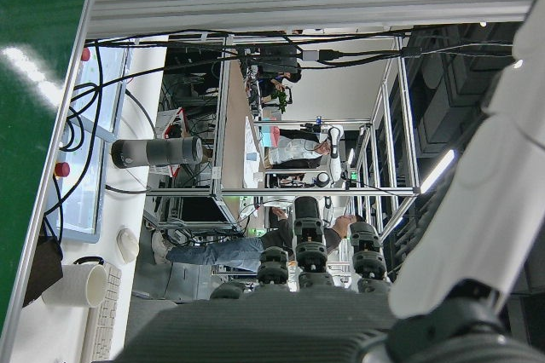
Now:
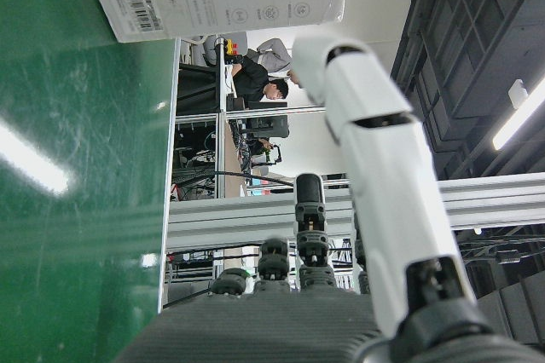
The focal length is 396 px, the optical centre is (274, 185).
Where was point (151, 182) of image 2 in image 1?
out of view
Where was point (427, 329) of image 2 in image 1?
on the gripper
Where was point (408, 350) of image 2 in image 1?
on the gripper
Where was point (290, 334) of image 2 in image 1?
moved
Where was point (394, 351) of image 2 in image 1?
on the gripper
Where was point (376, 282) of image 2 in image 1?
moved
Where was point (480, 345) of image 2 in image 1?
on the gripper
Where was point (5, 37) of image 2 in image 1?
out of view
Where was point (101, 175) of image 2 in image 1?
out of view
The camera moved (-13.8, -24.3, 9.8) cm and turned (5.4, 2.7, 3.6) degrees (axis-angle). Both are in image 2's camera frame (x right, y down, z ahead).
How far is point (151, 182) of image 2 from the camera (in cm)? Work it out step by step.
Match in image 1: out of view, so can't triangulate
Depth by eye ≈ 34.1 cm
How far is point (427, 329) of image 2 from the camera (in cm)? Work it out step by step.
Match in image 1: it moves with the camera, so can't triangulate
Depth by eye ≈ 10.4 cm
